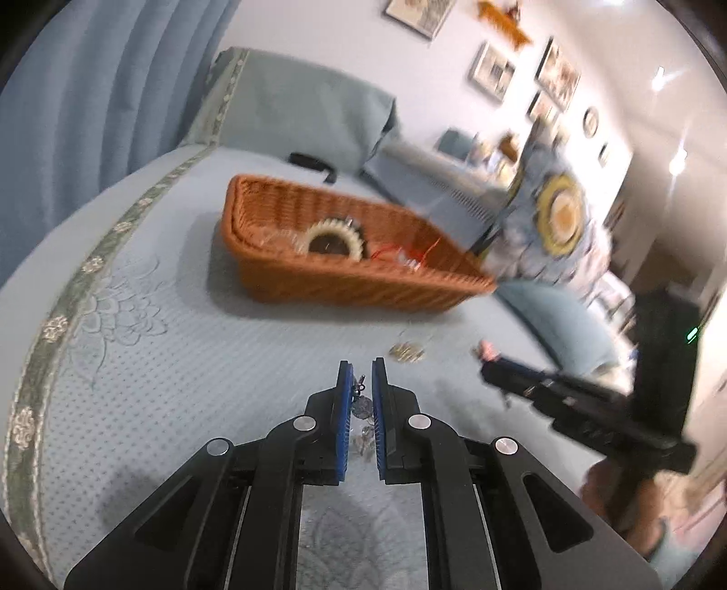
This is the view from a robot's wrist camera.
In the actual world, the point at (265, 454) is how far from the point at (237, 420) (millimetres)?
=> That's roughly 90 mm.
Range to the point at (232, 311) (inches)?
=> I'd say 7.9 in.
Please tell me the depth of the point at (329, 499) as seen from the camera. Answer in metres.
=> About 0.118 m.
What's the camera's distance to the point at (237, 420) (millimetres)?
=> Roughly 135 mm.
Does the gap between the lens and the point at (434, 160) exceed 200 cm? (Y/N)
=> N
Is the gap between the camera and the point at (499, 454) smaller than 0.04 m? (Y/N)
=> N
